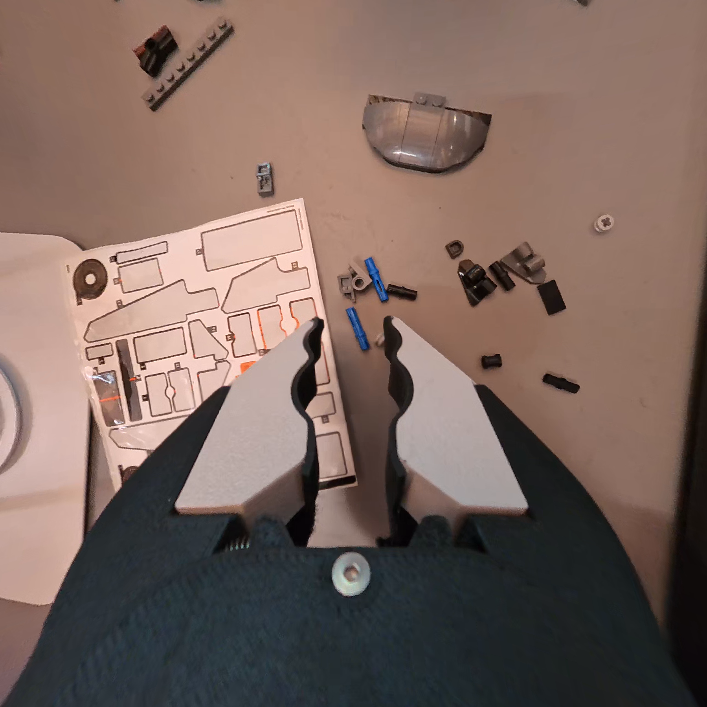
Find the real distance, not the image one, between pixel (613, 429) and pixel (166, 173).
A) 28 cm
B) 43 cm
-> A)
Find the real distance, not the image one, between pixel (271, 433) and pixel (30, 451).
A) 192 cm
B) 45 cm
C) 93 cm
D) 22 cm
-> D)
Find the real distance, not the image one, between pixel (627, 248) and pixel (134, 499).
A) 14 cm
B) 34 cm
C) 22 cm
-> C)
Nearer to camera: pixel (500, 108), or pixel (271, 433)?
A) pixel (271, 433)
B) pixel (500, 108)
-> A)
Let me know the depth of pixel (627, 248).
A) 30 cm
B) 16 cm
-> B)
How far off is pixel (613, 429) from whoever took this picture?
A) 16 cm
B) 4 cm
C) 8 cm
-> A)
